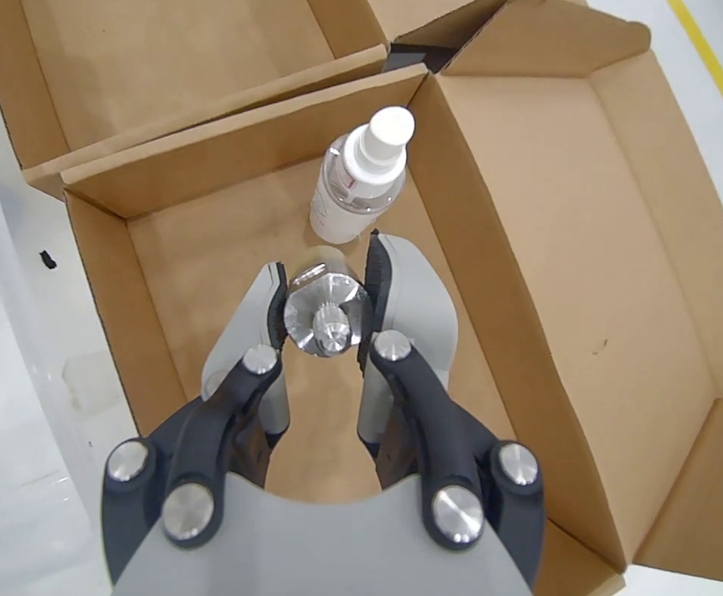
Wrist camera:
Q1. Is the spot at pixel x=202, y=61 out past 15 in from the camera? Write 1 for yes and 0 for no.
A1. 0

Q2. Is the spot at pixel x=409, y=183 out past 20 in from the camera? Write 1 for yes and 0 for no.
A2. 0

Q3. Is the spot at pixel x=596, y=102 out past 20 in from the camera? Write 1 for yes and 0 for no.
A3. 0

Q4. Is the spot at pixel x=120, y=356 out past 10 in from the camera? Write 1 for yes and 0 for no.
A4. 0

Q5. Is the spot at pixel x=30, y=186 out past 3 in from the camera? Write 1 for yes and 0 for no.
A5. 1

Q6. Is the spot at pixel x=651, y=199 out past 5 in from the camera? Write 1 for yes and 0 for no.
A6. 1

